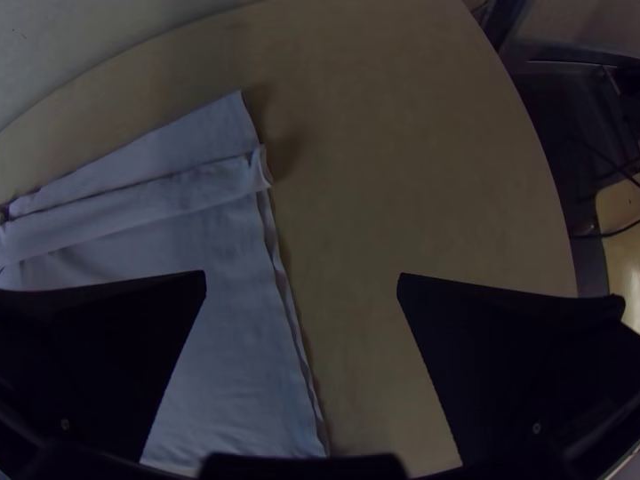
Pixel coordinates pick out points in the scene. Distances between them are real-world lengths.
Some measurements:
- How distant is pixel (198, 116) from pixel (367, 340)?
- Somewhere around 28.1 centimetres.
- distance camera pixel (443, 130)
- Somewhere near 27.5 centimetres.
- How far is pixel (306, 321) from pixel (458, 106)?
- Estimated: 26.3 centimetres.
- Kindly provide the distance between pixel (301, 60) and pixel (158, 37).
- Around 22.2 centimetres.
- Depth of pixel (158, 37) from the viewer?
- I'd estimate 31.1 centimetres.
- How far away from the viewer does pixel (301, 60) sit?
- I'd estimate 29.2 centimetres.
